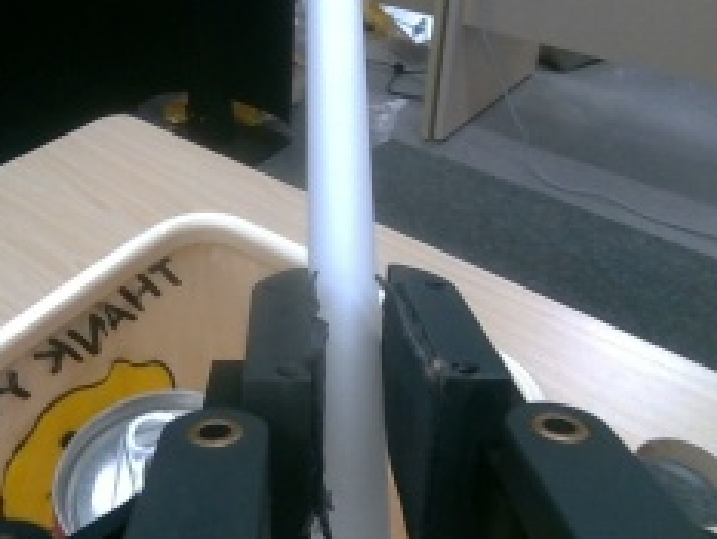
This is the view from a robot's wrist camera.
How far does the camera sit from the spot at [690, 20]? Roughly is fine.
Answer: Maybe 145 cm.
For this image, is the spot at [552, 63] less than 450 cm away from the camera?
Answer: yep
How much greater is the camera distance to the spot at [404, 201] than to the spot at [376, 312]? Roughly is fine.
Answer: Looks like 158 cm.
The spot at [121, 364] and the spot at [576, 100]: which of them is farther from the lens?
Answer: the spot at [576, 100]
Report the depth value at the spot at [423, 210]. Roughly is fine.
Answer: Its depth is about 165 cm.
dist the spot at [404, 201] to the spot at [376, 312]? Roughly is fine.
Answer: Straight line: 159 cm.
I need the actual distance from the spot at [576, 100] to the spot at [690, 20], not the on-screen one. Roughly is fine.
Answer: Roughly 68 cm.
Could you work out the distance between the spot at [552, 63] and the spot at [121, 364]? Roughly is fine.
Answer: About 228 cm apart.
